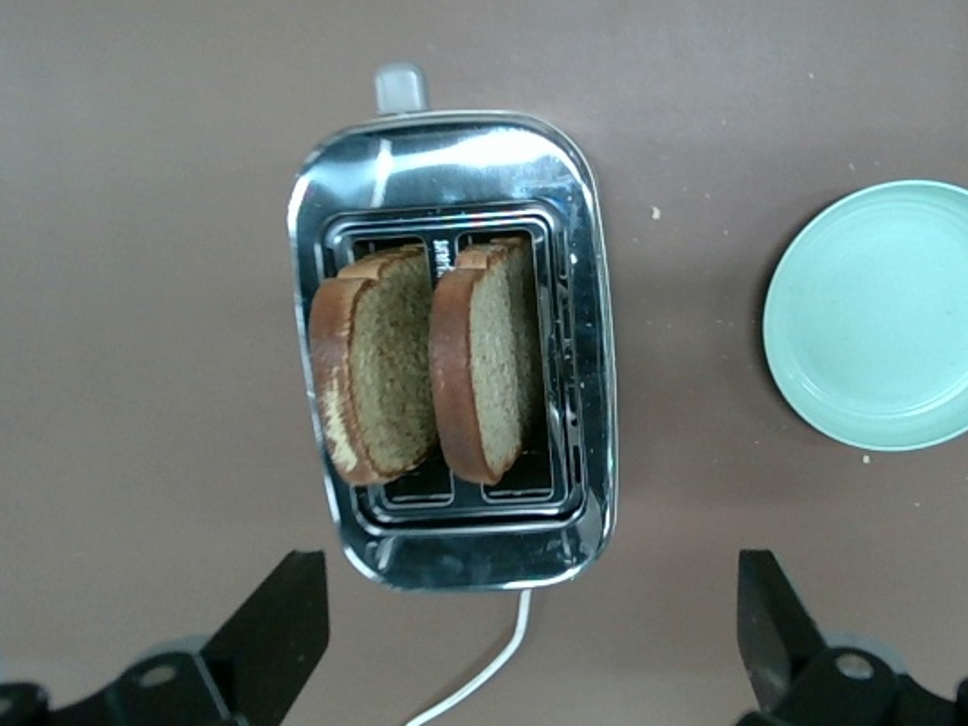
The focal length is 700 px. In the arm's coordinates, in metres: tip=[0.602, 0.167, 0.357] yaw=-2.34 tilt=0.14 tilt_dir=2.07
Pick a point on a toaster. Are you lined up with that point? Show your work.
Toaster: at (447, 181)
Where the gripper would land: (573, 346)
Error right in the image ≈ -0.058 m
Error up in the image ≈ 0.082 m
Image right, in the arm's axes = (cos(yaw), sin(yaw)) = (cos(-2.34), sin(-2.34)) = (-0.696, -0.718)
Image up, in the arm's axes = (-sin(yaw), cos(yaw)) = (0.718, -0.696)
Move = error right * image right + error up * image up = -0.058 * (-0.696, -0.718) + 0.082 * (0.718, -0.696) = (0.099, -0.015) m
Goal = tip + move = (0.602, 0.167) + (0.099, -0.015) = (0.701, 0.152) m
Distance to move = sqrt(0.099^2 + (-0.015)^2) = 0.100 m
Lined up (within 0.02 m)? 0.100 >= 0.02, so no
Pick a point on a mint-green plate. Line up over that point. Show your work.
Mint-green plate: at (904, 301)
Where the gripper would land: (573, 346)
Error right in the image ≈ 0.234 m
Error up in the image ≈ -0.018 m (measured in the arm's xy plane; from this camera angle, the point appears above the landing spot)
Image right, in the arm's axes = (cos(yaw), sin(yaw)) = (cos(-2.34), sin(-2.34)) = (-0.696, -0.718)
Image up, in the arm's axes = (-sin(yaw), cos(yaw)) = (0.718, -0.696)
Move = error right * image right + error up * image up = 0.234 * (-0.696, -0.718) + (-0.018) * (0.718, -0.696) = (-0.176, -0.155) m
Goal = tip + move = (0.602, 0.167) + (-0.176, -0.155) = (0.426, 0.012) m
Distance to move = sqrt((-0.176)^2 + (-0.155)^2) = 0.235 m
Lined up to begin with (within 0.02 m)? 0.235 >= 0.02, so no
